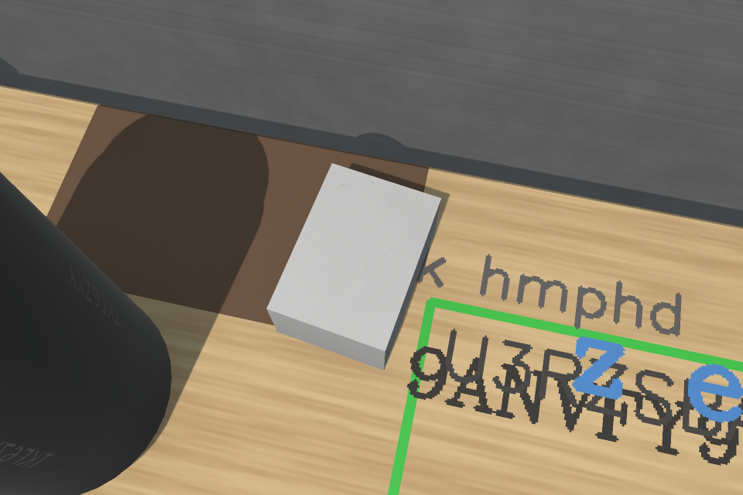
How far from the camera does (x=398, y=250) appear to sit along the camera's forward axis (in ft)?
0.73

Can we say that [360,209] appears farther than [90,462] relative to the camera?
Yes

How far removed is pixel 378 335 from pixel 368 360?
0.066 ft

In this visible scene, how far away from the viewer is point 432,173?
26.3 cm

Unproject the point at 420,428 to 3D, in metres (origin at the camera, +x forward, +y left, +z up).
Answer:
(0.225, -0.016, -0.061)

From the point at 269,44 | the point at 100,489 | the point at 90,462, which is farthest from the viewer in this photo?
the point at 269,44

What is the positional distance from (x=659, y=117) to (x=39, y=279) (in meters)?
0.57

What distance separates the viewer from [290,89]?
26.69 inches

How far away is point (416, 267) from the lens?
0.22 m

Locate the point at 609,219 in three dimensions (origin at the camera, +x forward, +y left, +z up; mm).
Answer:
(255, -91, 11)

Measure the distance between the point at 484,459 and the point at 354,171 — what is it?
10.6cm

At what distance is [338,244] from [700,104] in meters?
0.47

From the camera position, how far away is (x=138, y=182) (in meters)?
0.26

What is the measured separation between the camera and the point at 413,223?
22.5 centimetres

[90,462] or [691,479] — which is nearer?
[90,462]

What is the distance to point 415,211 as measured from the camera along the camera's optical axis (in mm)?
227

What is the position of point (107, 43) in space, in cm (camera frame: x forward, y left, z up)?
(67.6, 26.6, 20.5)

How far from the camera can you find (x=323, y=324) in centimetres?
21.2

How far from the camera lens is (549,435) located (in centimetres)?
22.4

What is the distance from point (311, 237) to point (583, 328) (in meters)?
0.10

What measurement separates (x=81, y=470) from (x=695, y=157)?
23.94 inches

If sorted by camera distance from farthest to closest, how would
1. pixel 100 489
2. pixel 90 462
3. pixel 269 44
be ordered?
1. pixel 269 44
2. pixel 100 489
3. pixel 90 462
